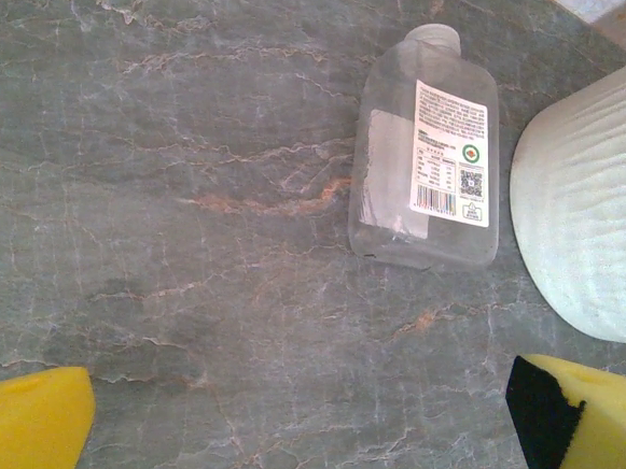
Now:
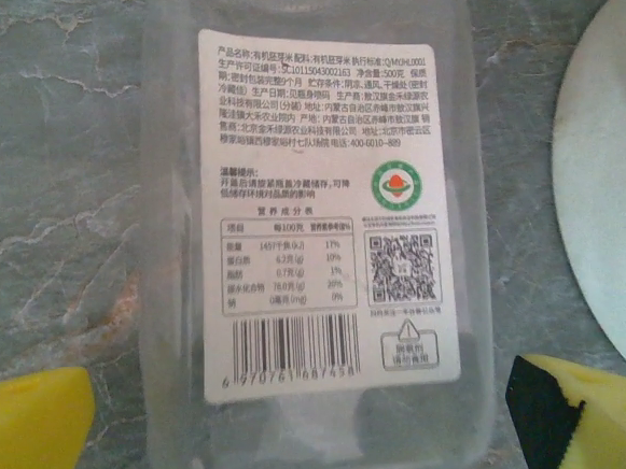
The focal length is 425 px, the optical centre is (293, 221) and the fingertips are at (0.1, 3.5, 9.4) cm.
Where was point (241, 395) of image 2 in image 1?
[418, 210]
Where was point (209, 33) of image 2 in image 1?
[419, 81]
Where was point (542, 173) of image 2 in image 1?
[505, 184]
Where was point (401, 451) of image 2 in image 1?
[465, 248]
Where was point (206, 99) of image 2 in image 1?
[417, 104]
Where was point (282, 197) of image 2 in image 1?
[434, 146]
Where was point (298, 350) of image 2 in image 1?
[436, 201]
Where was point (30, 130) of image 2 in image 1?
[297, 101]
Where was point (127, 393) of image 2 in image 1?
[324, 233]
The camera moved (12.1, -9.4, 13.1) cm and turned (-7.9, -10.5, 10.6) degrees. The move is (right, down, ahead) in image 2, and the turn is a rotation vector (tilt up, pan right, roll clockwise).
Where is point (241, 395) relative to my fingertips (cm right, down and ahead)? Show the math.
In image 1: (418, 210)
Lens distortion: small
Corrected for the turn = (418, 210) rotated by (7.9, 10.5, -10.6) degrees = (501, 115)
Disparity in y = 115 - 395 = -280 px
Pixels from centre = 115 - 221 = -106 px
Depth = (focal length * move down - pixels from centre * move ahead) / disparity = (425 * (-9.4) - (-106) * 13.1) / (-280) = (-3995 - (-1388.6)) / (-280) = -2606.4 / (-280) = 9.3 cm
Right of the camera = (x - centre x) * depth / focal length = (241 - 293) * 9.3 / 425 = -1.1 cm
Down from the camera = (y - centre y) * depth / focal length = (395 - 221) * 9.3 / 425 = 3.8 cm
Offset = (right, down, depth) - fingertips = (-1.1, 3.8, 9.3) - (0.1, 3.5, 9.4) = (-1.2, 0.3, -0.1) cm
Is that point where the fingertips would close? yes
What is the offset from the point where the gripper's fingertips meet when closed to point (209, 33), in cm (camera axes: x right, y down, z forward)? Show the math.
In image 1: (419, 81)
Lens distortion: small
Corrected for the turn = (419, 81) rotated by (7.9, 10.5, -10.6) degrees = (482, -33)
Disparity in x = 482 - 209 = 273 px
Pixels from centre = 482 - 293 = 189 px
Depth = (focal length * move right - pixels from centre * move ahead) / disparity = (425 * 12.1 - 189 * 13.1) / 273 = (5142.5 - 2475.9) / 273 = 2666.6 / 273 = 9.8 cm
Right of the camera = (x - centre x) * depth / focal length = (209 - 293) * 9.8 / 425 = -1.9 cm
Down from the camera = (y - centre y) * depth / focal length = (33 - 221) * 9.8 / 425 = -4.3 cm
Offset = (right, down, depth) - fingertips = (-1.9, -4.3, 9.8) - (0.1, 3.5, 9.4) = (-2.0, -7.8, 0.4) cm
Is that point where the fingertips would close? no
